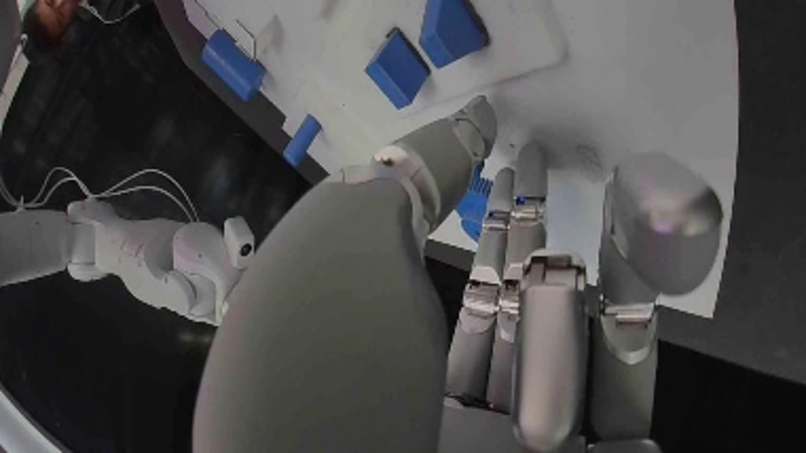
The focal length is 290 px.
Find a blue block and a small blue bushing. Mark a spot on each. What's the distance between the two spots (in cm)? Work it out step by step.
Blue block: pixel (396, 68), depth ≈ 10.9 cm
Small blue bushing: pixel (449, 30), depth ≈ 8.0 cm
Offset in the image plane ≈ 2.0 cm
Depth offset = 10.9 - 8.0 = 2.9 cm
Total distance = √(offset in the image plane² + depth offset²) = √(2.0² + 2.9²) = 3.5 cm
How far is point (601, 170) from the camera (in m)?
0.114
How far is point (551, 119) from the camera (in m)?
0.111
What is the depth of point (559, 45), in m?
0.080
